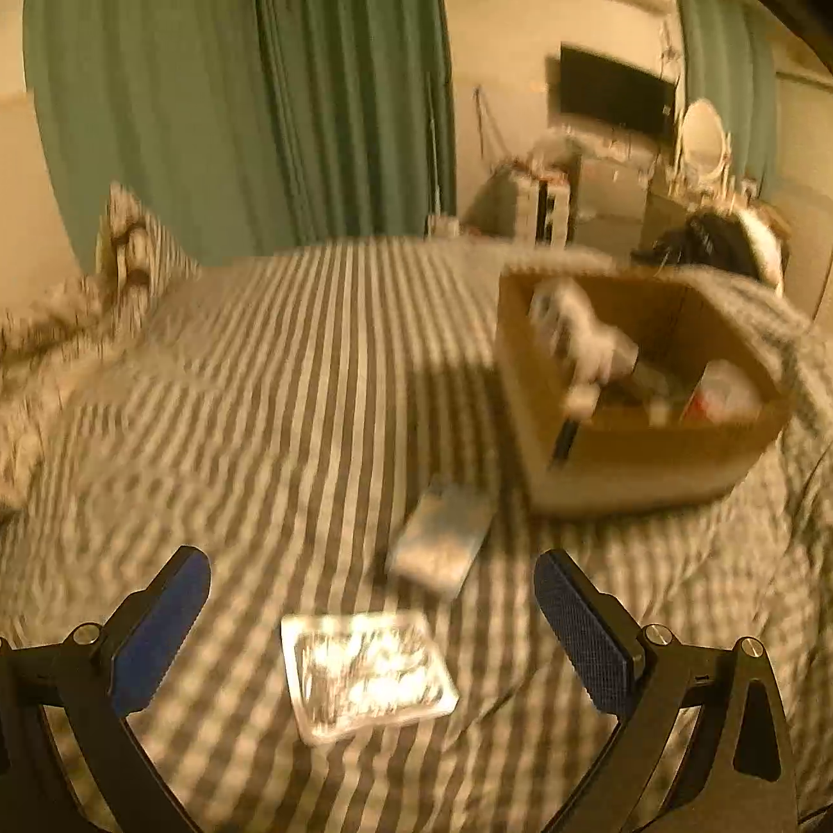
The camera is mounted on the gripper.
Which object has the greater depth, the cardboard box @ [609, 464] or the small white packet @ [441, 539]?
the small white packet
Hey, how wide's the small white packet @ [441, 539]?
2.0 in
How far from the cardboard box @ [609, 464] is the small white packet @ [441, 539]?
4.6 in
